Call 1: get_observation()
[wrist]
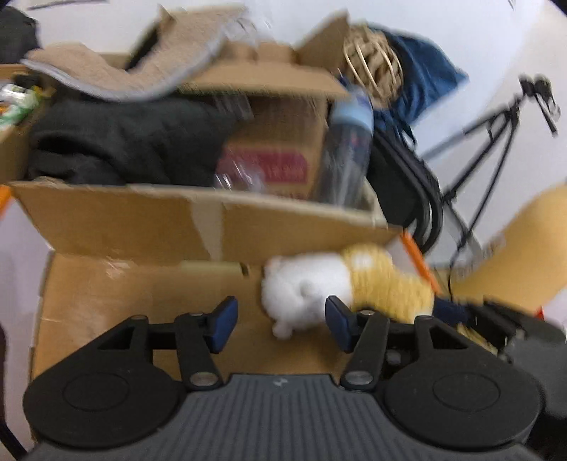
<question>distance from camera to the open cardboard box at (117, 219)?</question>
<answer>About 148 mm</answer>
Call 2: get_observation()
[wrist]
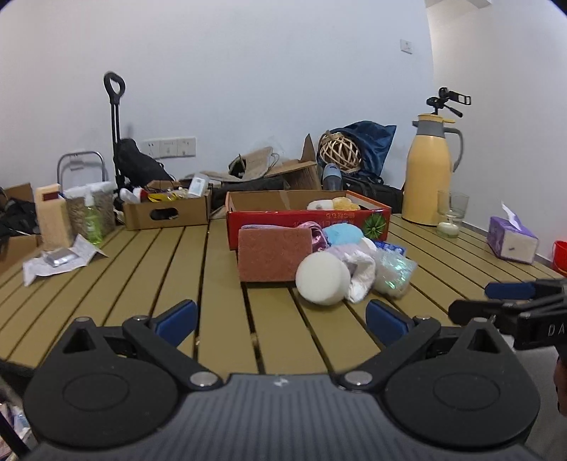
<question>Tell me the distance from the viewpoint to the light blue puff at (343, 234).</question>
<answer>About 452 mm</answer>
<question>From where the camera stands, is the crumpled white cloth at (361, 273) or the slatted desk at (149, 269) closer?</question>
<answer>The crumpled white cloth</answer>
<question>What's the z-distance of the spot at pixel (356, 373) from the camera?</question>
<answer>About 62 mm</answer>
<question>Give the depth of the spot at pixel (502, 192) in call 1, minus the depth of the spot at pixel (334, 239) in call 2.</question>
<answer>988 mm</answer>
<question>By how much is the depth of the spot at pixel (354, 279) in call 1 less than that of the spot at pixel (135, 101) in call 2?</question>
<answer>788 mm</answer>
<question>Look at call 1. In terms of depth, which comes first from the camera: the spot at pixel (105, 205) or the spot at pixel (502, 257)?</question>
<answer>The spot at pixel (105, 205)</answer>
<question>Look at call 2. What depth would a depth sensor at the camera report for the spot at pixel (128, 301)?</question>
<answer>About 300 mm</answer>
